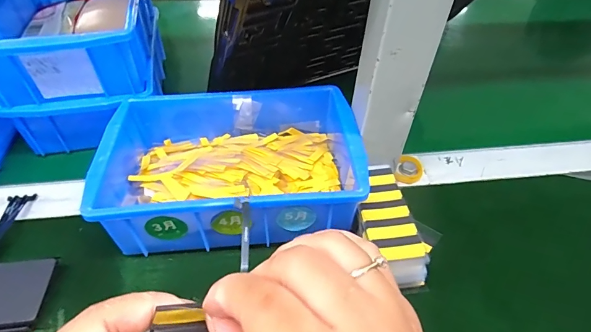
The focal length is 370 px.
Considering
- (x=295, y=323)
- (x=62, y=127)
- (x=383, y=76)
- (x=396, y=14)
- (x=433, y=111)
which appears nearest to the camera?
(x=295, y=323)

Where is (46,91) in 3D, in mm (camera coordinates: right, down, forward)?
(-215, -64, 319)

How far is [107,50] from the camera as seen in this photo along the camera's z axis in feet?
0.981

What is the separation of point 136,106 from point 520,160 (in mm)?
378

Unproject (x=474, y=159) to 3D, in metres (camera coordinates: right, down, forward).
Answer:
(0.182, -0.007, 0.376)

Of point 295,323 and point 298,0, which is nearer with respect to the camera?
point 295,323

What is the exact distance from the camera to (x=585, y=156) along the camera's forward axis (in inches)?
15.01

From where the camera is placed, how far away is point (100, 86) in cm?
32.6

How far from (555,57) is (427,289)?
685mm

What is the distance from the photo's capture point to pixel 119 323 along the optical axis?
0.142 meters

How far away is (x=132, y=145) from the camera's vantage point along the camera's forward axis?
322mm

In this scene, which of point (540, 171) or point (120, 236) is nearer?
point (120, 236)

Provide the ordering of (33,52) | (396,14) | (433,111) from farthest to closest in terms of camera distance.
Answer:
(433,111) → (33,52) → (396,14)

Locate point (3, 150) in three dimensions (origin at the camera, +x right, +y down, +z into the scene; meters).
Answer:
(-0.288, -0.015, 0.365)

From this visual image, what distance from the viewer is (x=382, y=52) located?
242mm

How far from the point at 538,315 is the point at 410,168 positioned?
6.00 inches

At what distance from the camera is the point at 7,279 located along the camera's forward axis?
0.262 metres

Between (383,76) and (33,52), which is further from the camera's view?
(33,52)

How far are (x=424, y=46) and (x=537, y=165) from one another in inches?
8.62

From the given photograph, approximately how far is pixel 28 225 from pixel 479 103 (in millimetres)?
812

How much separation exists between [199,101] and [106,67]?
3.12 inches

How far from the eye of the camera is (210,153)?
32.7 cm

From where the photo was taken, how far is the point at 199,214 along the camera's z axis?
254 millimetres
